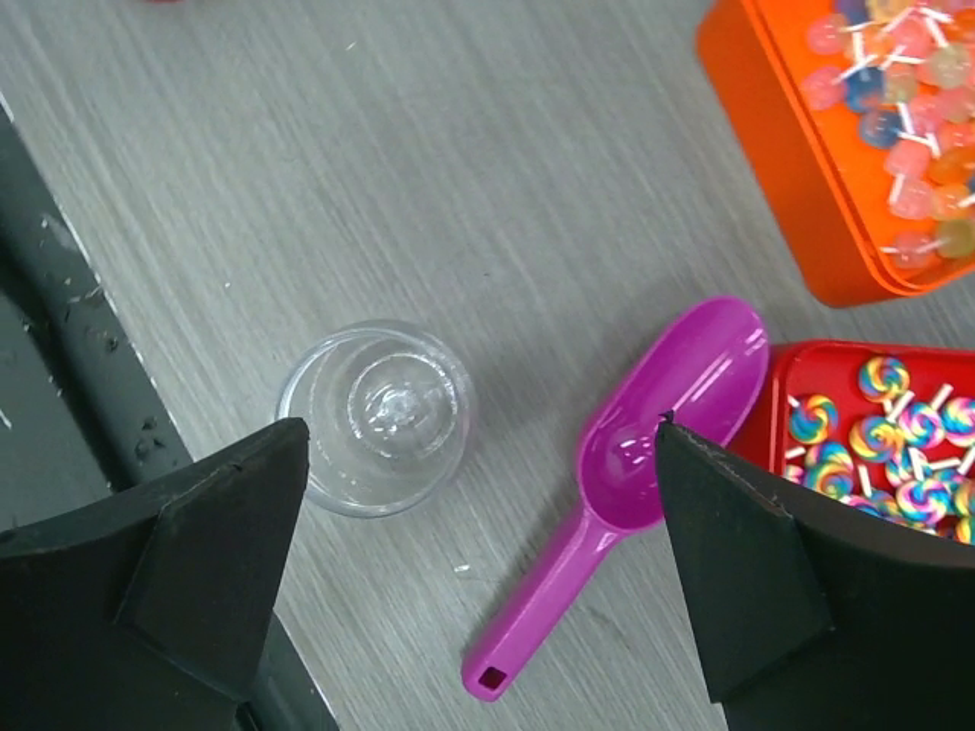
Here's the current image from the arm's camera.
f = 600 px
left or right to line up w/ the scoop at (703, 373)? right
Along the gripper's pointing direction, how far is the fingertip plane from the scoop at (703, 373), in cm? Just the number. 9.8
